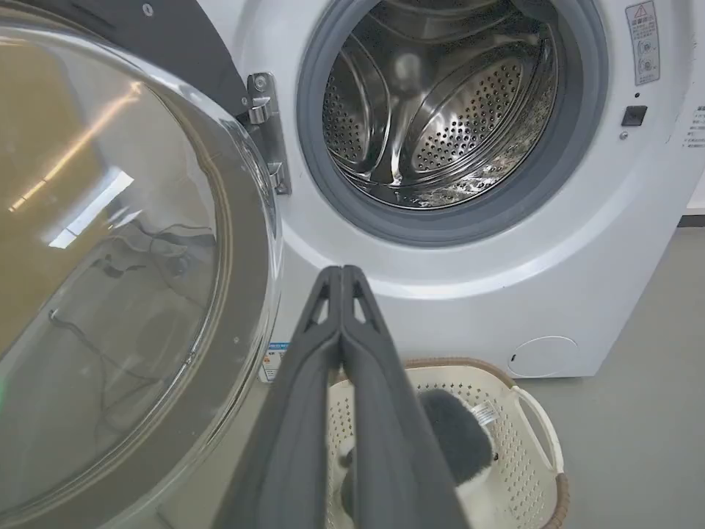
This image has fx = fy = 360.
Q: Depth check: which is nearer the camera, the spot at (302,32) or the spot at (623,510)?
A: spot at (302,32)
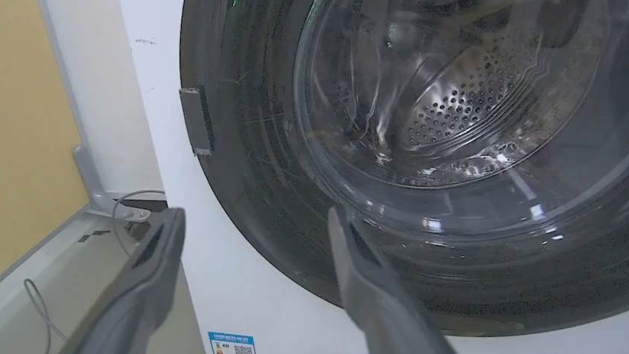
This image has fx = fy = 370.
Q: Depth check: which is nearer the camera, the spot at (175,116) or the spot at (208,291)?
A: spot at (175,116)
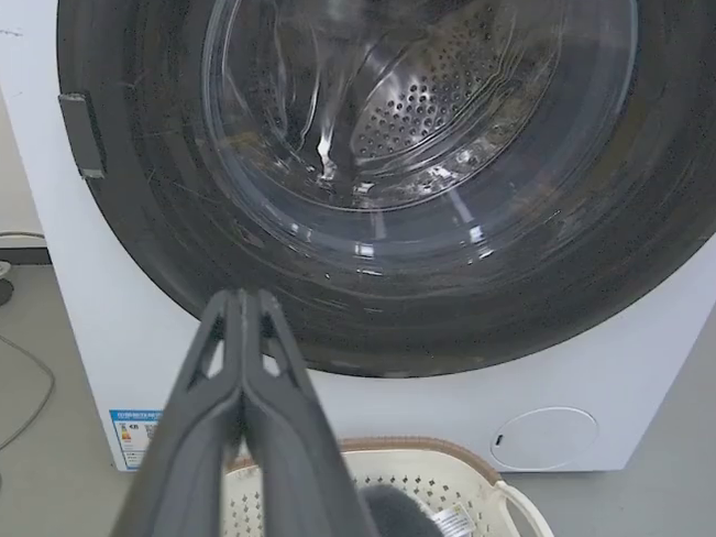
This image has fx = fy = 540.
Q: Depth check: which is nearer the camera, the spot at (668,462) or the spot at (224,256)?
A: spot at (224,256)
